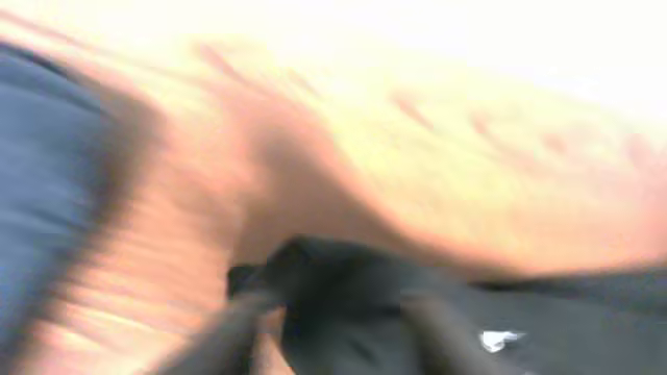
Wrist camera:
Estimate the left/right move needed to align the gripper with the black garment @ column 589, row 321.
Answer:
right 236 millimetres
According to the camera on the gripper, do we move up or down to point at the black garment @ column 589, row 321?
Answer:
down
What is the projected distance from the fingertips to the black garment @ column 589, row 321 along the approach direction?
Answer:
155 millimetres
